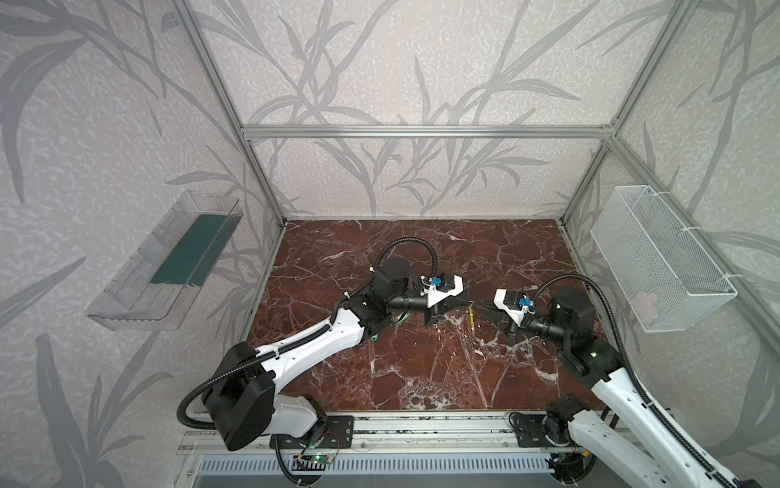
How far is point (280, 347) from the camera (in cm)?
46.4
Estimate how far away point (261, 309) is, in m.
0.983
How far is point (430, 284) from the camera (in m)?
0.592
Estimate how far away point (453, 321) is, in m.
0.950
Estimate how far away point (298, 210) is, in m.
1.246
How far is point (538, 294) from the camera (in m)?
0.570
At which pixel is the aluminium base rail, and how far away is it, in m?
(474, 432), 0.769 m
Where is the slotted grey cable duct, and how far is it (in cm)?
(205, 466), 71.2 cm
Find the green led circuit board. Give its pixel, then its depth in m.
(317, 461), 0.713 m
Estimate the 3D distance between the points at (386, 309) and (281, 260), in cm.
66.4
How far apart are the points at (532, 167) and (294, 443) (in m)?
1.128
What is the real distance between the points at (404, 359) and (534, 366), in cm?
37.7
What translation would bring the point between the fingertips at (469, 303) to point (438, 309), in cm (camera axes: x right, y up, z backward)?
-7.6, -0.2, 5.5
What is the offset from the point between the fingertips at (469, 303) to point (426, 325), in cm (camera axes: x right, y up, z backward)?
-10.0, -4.3, 2.3
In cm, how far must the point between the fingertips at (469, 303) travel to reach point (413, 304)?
13.5
